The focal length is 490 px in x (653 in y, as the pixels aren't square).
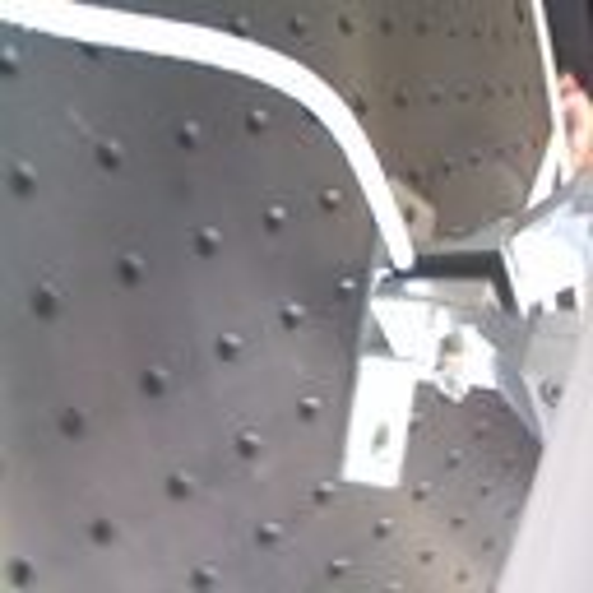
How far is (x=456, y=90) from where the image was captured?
0.22m

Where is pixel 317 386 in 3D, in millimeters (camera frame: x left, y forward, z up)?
(-8, 167, -22)

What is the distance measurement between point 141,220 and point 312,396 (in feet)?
0.24

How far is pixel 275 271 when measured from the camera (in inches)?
6.20

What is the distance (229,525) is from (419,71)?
0.16 m

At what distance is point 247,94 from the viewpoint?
0.15 m

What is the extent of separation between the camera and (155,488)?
0.436ft

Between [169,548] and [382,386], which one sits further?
[382,386]

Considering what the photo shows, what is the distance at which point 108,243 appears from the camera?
4.97 inches

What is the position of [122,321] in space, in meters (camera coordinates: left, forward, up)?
(0.046, 0.128, -0.004)

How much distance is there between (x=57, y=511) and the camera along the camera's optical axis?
0.12 metres

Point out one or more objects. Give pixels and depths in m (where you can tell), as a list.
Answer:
- cable (257, 57)
- slim fixture (382, 423): 0.181 m

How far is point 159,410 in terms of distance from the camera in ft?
0.44

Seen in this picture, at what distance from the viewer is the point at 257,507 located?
152mm

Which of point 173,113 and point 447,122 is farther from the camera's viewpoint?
point 447,122

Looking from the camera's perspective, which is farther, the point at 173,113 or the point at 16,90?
the point at 173,113

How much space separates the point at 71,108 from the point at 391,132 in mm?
122

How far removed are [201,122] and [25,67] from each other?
0.05 m
